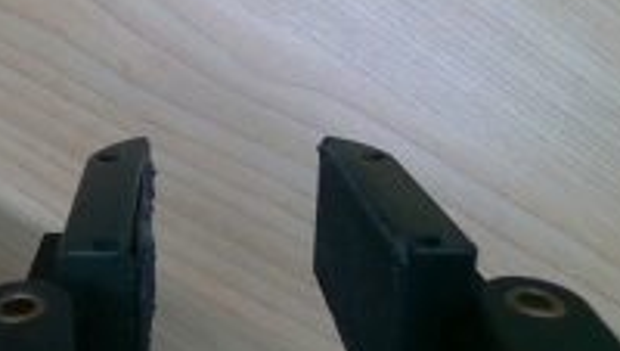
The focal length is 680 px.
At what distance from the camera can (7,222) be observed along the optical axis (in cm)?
18.4

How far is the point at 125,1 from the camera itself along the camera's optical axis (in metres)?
0.20

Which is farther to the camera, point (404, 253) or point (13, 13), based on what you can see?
point (13, 13)

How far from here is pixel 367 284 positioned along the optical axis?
3.42 inches

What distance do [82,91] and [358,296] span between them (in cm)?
13.2

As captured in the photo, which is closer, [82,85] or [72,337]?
[72,337]

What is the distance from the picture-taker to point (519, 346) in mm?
68

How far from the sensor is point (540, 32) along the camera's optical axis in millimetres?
229

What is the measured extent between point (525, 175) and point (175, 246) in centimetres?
10.9

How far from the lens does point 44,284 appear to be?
0.07 metres

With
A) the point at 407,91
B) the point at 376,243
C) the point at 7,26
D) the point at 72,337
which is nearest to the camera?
the point at 72,337

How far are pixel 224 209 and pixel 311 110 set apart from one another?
1.59 inches

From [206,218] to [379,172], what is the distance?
0.11 metres

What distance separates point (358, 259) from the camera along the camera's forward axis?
9.0 cm

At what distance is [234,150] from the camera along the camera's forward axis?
0.20 metres

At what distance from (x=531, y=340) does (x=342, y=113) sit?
0.15 m

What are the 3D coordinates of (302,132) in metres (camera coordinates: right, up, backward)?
(-0.003, 0.013, -0.207)

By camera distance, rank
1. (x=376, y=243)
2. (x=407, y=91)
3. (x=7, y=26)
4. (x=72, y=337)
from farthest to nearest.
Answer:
(x=407, y=91)
(x=7, y=26)
(x=376, y=243)
(x=72, y=337)

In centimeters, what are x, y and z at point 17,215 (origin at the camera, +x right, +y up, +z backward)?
(-8.5, -1.2, -18.5)

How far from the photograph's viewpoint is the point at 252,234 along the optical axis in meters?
0.20

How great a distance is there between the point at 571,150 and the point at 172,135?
0.406ft

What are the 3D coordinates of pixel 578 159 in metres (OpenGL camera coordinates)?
(0.081, 0.005, -0.227)

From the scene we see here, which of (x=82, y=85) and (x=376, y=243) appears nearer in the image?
(x=376, y=243)
